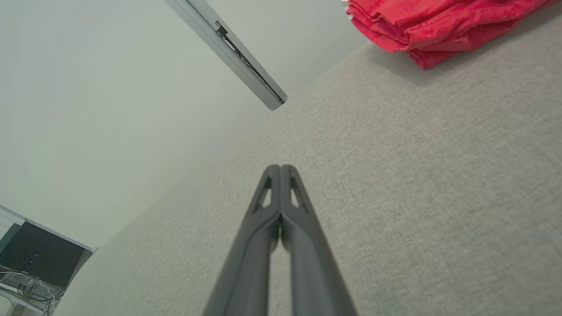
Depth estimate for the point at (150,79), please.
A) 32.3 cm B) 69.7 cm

B

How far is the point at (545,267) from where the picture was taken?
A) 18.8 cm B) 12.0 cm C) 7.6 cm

B

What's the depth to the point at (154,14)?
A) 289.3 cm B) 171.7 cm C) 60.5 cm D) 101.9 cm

C

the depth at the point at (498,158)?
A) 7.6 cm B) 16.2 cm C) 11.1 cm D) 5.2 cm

B

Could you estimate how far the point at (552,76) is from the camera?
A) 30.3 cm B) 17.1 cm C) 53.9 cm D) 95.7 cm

B

